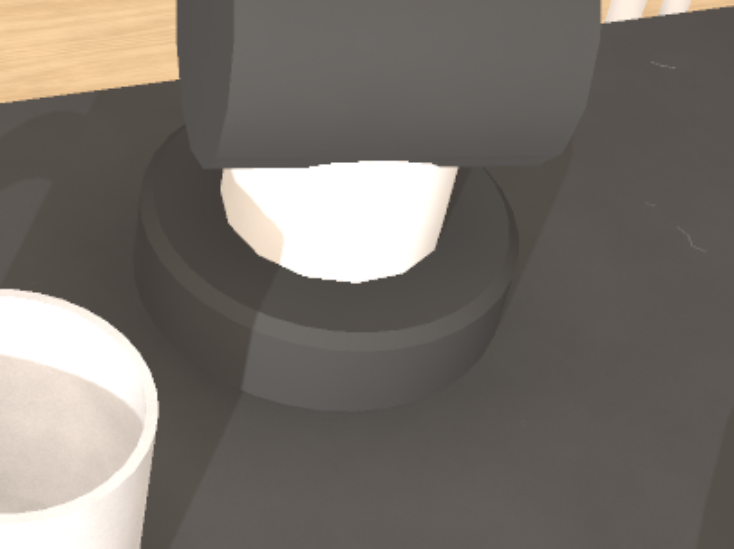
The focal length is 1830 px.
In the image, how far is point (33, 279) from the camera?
0.595 metres

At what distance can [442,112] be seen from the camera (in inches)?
20.18

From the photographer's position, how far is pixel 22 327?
0.476m

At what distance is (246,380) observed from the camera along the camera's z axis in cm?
56.6

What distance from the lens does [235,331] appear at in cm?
55.5

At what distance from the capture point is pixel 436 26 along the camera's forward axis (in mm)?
499

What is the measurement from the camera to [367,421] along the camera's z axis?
1.885ft

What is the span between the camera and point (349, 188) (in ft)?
1.779

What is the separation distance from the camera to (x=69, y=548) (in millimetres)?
431
